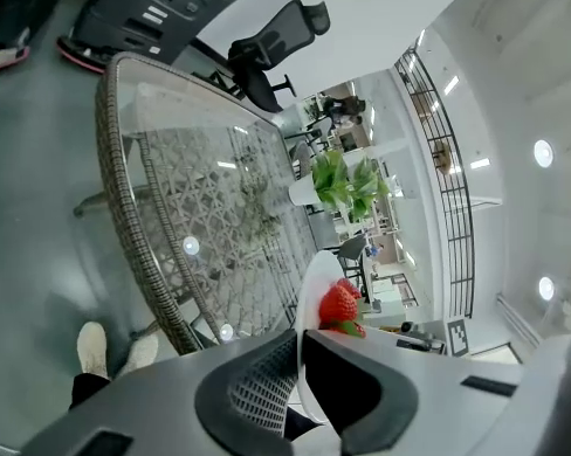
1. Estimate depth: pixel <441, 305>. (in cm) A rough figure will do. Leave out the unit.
364
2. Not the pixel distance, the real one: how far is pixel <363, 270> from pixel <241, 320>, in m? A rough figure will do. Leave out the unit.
1.99
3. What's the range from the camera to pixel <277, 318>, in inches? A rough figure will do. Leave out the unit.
15
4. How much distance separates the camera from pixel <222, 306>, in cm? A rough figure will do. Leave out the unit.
26
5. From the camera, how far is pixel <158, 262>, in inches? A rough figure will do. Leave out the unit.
7
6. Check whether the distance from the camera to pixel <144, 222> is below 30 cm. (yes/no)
Yes.
